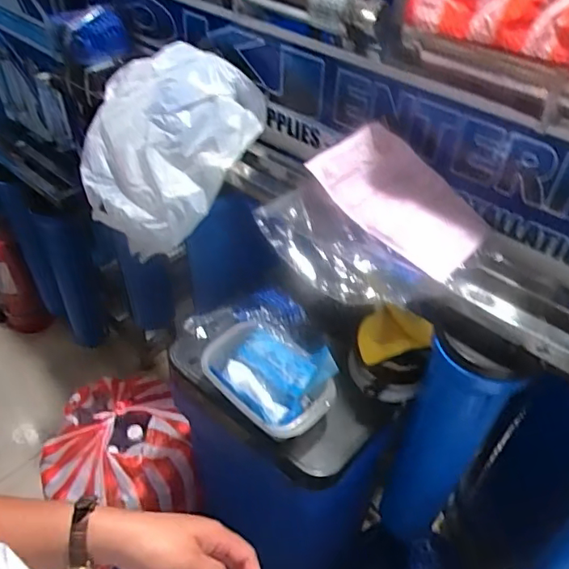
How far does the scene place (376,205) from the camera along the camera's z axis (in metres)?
0.67

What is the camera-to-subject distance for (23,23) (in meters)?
1.23

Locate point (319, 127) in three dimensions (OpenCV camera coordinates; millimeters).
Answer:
(50, -225, 784)

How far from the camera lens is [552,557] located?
0.74 m

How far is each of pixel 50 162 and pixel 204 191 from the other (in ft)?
2.52

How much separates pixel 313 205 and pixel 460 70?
22.3cm

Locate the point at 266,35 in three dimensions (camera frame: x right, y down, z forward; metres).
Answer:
(-0.026, -0.350, 0.771)

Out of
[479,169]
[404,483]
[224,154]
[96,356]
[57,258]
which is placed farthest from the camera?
[96,356]

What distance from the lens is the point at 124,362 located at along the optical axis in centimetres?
182.1

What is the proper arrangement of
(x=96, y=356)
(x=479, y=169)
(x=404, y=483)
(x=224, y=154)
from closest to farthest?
(x=479, y=169), (x=224, y=154), (x=404, y=483), (x=96, y=356)

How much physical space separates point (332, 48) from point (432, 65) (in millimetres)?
145

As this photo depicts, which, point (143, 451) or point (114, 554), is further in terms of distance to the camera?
point (143, 451)

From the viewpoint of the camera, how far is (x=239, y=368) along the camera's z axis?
769 mm

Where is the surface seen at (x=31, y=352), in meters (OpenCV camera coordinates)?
(-0.878, 0.237, 1.899)

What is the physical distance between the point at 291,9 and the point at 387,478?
74.9cm

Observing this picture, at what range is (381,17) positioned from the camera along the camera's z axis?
2.113ft

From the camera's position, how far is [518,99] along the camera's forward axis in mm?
565

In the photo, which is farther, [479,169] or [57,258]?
[57,258]

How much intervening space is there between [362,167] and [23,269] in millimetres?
1366

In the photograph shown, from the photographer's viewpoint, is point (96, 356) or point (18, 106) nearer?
point (18, 106)

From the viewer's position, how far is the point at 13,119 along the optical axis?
144.3cm

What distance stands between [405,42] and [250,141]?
272mm

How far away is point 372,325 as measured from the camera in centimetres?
78.2
